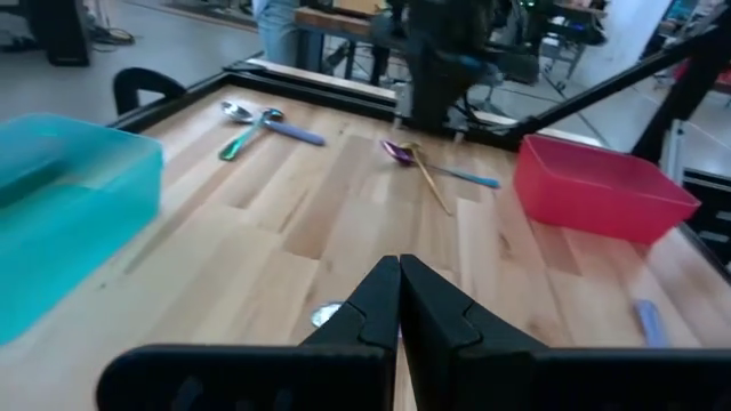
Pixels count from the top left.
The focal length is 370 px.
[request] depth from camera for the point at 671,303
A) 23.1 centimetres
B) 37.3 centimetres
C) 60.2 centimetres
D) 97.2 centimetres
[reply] B
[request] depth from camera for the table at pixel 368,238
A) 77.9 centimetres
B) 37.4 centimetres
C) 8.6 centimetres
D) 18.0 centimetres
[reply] B
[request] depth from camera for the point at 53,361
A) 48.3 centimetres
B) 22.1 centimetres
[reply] B
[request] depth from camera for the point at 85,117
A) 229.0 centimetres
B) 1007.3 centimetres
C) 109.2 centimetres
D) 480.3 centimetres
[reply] A
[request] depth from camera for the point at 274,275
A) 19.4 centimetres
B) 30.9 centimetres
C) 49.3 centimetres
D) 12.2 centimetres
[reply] B
